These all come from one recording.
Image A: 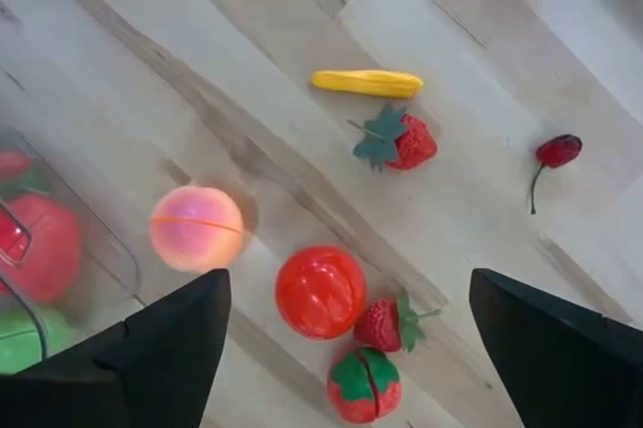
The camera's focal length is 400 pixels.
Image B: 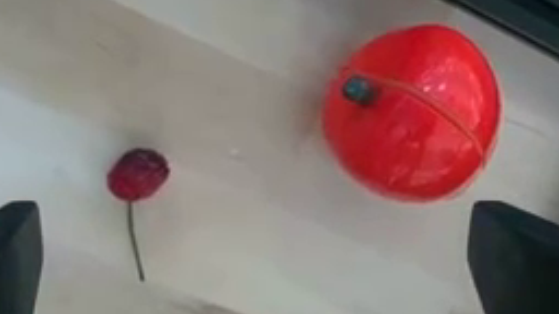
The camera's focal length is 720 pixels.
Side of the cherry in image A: right.
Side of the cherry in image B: left.
